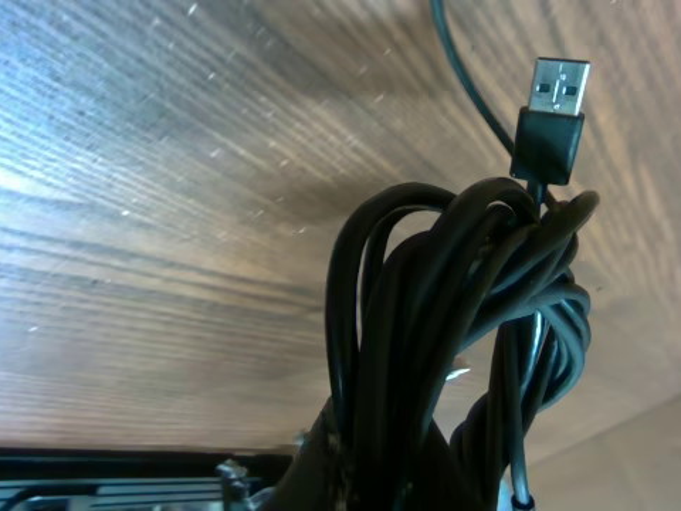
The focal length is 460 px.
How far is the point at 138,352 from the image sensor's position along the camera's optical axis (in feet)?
0.81

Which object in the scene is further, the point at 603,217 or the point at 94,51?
the point at 603,217

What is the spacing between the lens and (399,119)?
0.559 ft

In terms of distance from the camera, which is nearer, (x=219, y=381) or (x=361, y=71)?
(x=361, y=71)

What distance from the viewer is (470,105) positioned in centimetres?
17.2

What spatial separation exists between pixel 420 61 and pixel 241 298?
13.9 cm

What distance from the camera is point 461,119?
17.7 cm

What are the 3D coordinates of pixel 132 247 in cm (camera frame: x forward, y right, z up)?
(19.0, -8.2, 0.3)

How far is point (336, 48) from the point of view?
14.5 cm

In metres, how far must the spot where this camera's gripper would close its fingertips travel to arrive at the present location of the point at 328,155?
0.11

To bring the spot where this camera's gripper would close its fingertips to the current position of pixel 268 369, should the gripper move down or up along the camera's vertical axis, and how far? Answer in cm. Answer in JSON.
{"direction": "down", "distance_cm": 3.8}

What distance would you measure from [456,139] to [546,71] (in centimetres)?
8.3

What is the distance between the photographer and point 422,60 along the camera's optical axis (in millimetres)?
153

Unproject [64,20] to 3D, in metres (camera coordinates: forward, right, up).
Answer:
(0.125, -0.071, 0.060)

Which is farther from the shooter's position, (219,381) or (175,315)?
(219,381)

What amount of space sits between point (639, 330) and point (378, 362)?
438 millimetres

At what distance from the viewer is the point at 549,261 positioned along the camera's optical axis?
9.8cm

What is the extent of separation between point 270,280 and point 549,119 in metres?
0.15

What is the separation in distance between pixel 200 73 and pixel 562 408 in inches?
23.19

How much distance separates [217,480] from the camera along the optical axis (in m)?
0.38

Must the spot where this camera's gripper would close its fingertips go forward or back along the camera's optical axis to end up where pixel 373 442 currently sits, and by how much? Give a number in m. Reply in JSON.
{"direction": "back", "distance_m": 0.020}

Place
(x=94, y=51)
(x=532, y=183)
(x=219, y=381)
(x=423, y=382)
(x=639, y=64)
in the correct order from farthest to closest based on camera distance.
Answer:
(x=219, y=381) > (x=639, y=64) > (x=94, y=51) > (x=532, y=183) > (x=423, y=382)

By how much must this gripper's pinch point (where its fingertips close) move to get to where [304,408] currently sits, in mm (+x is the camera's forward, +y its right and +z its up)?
(262, -35, -83)

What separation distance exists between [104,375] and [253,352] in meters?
0.08

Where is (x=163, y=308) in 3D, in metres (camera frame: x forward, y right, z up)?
(0.224, -0.082, -0.025)

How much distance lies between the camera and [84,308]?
212mm

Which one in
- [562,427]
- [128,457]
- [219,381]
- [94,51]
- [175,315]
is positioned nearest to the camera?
[94,51]
